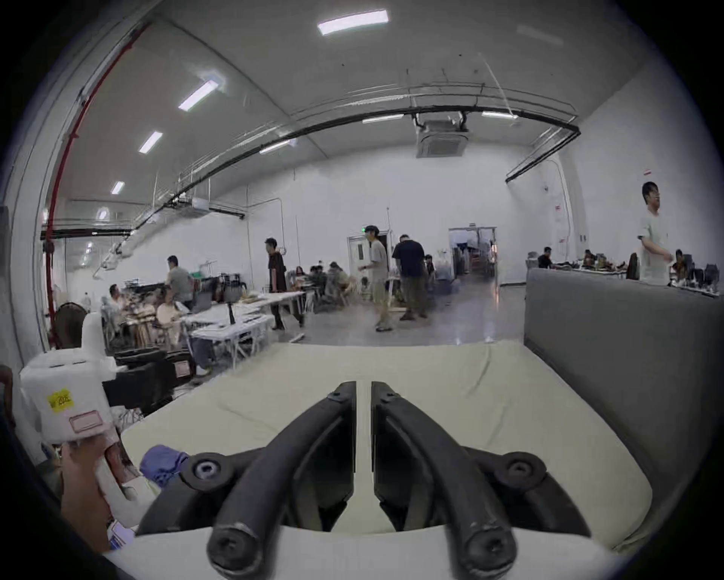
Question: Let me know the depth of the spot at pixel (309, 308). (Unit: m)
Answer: 5.32 meters.

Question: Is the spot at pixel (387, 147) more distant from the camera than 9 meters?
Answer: No.

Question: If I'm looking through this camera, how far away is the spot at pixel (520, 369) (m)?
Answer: 0.89 meters.

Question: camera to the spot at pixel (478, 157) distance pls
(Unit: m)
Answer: 5.91 meters.

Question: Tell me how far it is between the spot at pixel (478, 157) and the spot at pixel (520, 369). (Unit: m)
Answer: 7.89 meters.

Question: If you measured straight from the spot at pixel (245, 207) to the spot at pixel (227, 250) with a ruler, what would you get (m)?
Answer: 2.21 meters.

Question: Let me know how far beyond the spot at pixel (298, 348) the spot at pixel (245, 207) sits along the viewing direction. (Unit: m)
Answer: 6.62 meters.

